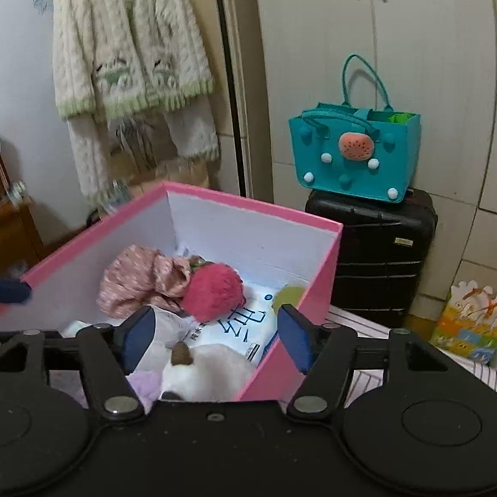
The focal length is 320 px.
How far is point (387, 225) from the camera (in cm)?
68.7
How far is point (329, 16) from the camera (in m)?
0.673
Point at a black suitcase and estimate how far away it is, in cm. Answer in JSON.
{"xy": [373, 256], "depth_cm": 74.5}
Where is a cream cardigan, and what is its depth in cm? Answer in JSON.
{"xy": [129, 53], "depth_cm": 86.2}
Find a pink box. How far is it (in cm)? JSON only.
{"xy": [257, 206], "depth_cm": 29.2}
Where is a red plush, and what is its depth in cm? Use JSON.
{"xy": [214, 293], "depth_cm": 27.1}
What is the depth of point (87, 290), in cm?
29.8
